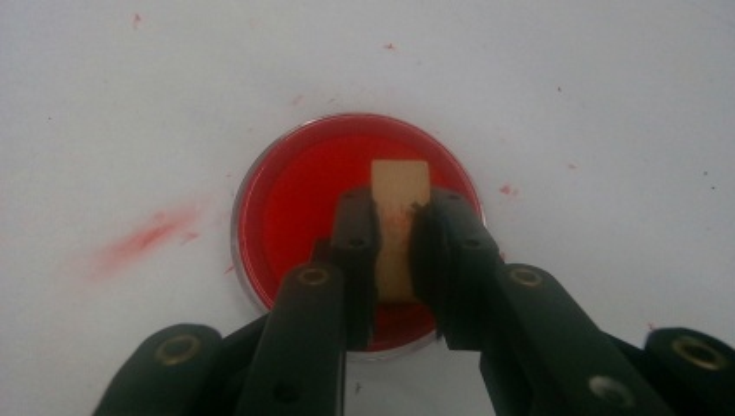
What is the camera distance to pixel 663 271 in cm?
13.8

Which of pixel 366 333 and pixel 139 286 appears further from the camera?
pixel 139 286

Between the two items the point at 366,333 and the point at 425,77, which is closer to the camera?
the point at 366,333

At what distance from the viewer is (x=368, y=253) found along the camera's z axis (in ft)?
0.24

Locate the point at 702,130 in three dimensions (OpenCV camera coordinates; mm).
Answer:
(144, -33, 160)

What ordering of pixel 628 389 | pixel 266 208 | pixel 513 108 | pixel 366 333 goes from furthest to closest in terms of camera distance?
pixel 513 108 → pixel 266 208 → pixel 366 333 → pixel 628 389

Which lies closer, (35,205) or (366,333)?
(366,333)

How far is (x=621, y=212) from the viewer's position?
0.472ft

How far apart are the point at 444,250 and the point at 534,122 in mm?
100

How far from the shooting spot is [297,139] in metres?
0.12

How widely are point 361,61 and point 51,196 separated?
12.0cm

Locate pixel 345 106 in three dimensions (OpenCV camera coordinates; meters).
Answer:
(-0.008, -0.039, 0.145)

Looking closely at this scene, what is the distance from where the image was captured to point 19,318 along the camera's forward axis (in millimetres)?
112

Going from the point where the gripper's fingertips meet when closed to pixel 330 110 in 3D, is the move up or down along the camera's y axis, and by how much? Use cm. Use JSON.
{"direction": "up", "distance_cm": 4.4}

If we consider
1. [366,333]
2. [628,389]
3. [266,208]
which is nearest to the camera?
[628,389]

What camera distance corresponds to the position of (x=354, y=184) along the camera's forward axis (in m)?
0.12

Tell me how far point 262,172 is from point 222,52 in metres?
0.06

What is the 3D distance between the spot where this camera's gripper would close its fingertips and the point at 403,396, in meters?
0.05

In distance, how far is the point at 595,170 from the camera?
14.8 centimetres

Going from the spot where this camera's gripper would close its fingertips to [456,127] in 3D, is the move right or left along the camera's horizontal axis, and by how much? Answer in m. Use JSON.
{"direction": "right", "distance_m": 0.026}

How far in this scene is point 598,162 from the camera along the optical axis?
0.15 m

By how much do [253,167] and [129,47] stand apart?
78 millimetres

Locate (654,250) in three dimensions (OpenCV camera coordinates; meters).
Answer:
(0.108, 0.016, 0.140)

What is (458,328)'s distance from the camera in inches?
3.07

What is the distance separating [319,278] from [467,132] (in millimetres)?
100

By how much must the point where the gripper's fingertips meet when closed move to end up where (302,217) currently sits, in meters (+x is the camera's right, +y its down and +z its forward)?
(-0.029, -0.003, 0.005)

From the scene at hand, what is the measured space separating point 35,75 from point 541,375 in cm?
18.2
